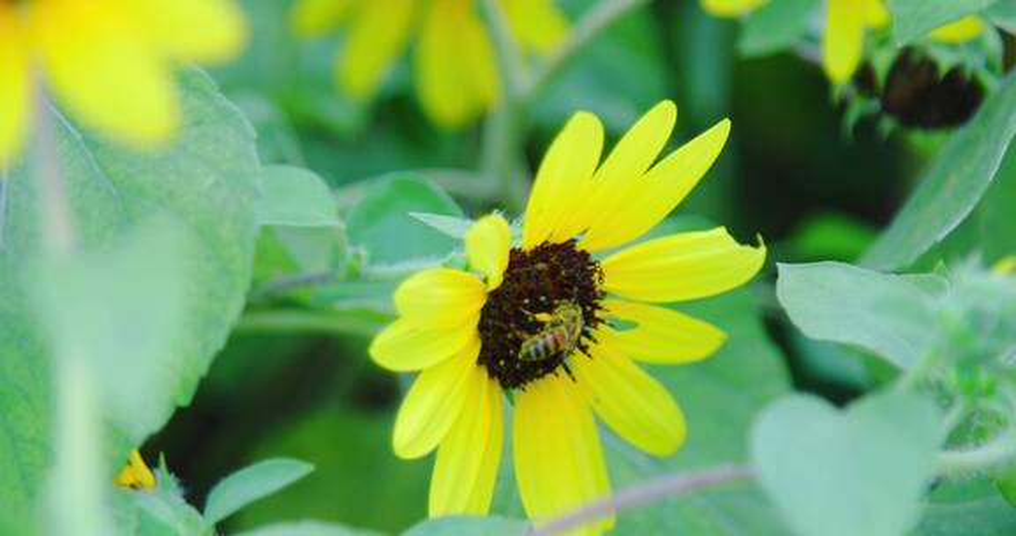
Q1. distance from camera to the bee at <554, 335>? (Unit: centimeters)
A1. Roughly 48.5 centimeters from the viewpoint.

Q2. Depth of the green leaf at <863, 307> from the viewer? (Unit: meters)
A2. Depth: 0.435 meters.

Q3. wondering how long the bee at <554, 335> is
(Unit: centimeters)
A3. It's 1.5 centimeters long.

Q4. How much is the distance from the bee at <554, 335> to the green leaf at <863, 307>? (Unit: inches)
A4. 2.8 inches or so.

